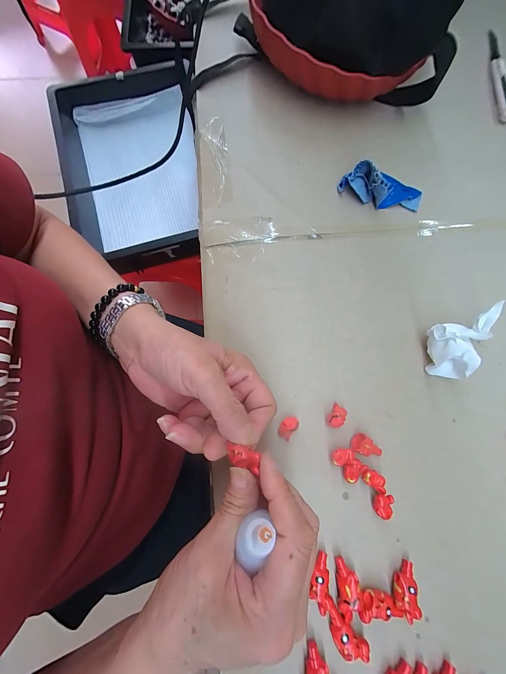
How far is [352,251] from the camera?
0.925 feet

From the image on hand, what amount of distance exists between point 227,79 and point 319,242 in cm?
27.3

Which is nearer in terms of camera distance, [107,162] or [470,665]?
[470,665]

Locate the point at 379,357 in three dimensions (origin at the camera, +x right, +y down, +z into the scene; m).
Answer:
(0.122, 0.019, 0.251)

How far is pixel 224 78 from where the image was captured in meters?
0.349

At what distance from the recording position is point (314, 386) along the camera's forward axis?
0.816 ft

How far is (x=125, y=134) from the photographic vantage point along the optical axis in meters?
0.628

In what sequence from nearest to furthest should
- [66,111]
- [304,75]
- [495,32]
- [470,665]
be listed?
[470,665]
[304,75]
[495,32]
[66,111]

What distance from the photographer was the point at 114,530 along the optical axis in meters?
0.244

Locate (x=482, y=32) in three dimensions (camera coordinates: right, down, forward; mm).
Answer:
(341, -452, 386)

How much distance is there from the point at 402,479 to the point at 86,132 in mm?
886

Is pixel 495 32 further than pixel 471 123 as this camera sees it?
Yes

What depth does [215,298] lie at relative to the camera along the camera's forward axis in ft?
0.899

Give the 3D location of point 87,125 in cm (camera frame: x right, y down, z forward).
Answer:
(-38.4, -49.0, 60.2)

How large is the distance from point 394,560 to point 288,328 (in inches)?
8.46

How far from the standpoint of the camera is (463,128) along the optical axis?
1.057ft

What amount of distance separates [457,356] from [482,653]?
0.757 feet

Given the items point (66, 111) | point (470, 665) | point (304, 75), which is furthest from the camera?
point (66, 111)

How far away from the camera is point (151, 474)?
281 mm

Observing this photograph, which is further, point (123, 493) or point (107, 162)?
point (107, 162)

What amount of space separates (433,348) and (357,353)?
6.6 centimetres

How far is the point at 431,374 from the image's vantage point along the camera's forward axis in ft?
0.809

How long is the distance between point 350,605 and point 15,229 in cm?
40.4
